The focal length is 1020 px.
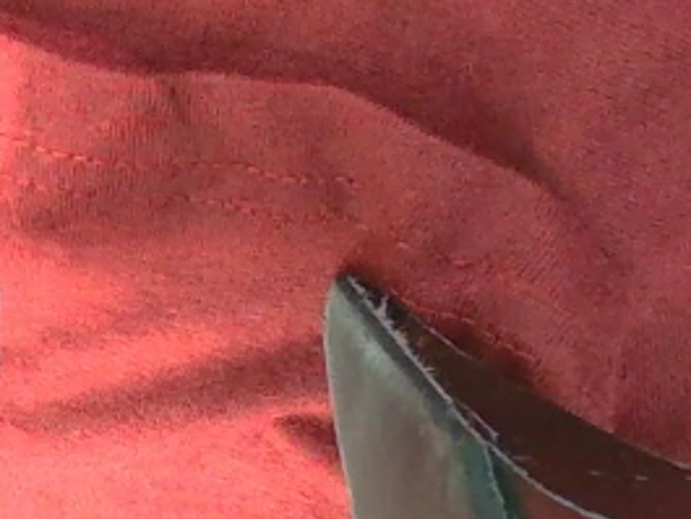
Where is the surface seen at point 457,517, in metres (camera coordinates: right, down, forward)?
(0.009, 0.022, 0.091)

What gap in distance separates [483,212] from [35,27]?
0.067 meters

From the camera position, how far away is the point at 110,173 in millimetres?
147

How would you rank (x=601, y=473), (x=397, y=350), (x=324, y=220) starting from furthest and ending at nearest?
1. (x=324, y=220)
2. (x=397, y=350)
3. (x=601, y=473)

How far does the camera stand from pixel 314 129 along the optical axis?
14.0 cm

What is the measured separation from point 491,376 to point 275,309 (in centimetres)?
5.3

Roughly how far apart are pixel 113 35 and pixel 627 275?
7.7 centimetres

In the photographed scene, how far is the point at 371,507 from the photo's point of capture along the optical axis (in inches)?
4.96

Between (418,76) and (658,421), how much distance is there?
0.061 meters

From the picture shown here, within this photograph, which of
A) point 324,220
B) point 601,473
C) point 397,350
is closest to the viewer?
point 601,473

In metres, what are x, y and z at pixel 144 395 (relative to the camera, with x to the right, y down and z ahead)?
(-0.033, 0.022, 0.168)

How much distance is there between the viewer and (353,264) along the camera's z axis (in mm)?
149

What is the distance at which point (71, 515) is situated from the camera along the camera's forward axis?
0.185m

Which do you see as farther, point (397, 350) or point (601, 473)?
point (397, 350)

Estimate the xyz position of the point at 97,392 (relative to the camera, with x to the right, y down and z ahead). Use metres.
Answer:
(-0.041, 0.022, 0.169)

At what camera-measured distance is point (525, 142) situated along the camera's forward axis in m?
0.138

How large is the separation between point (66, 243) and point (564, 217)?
7.3 centimetres

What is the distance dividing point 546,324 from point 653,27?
0.043m

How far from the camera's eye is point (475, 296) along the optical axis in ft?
0.485

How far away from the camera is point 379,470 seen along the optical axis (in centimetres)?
12.2

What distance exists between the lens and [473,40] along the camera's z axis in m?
0.132
